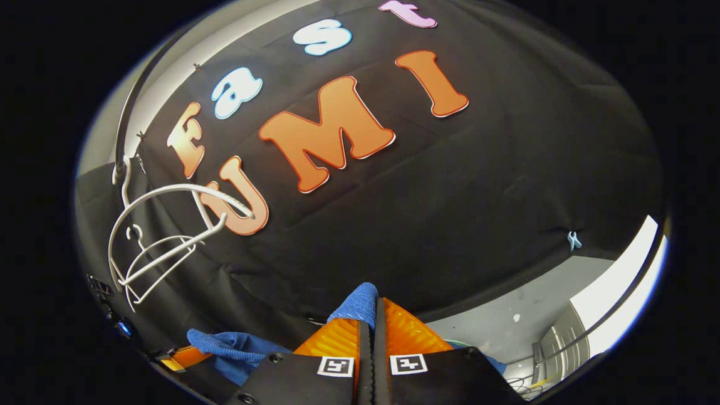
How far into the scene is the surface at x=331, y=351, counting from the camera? About 0.071 meters.
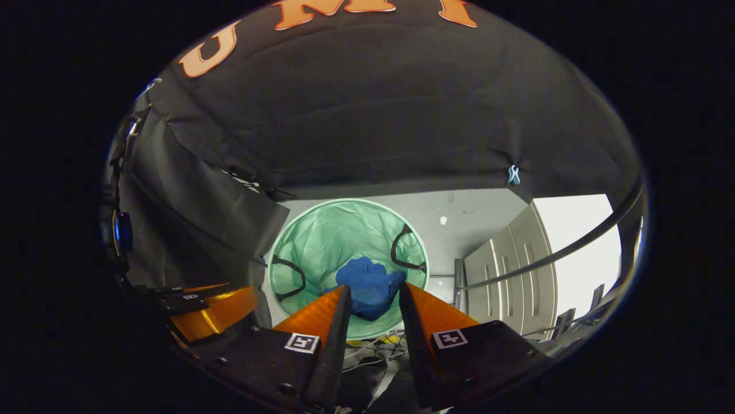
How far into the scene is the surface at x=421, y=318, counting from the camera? About 0.087 meters.
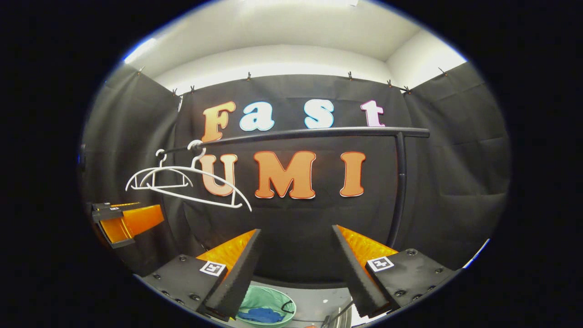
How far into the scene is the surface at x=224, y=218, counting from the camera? About 0.899 meters.
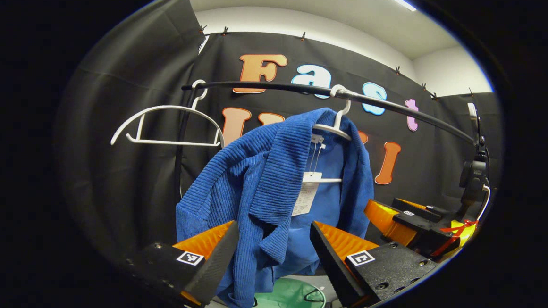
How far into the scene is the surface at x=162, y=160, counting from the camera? About 0.649 meters.
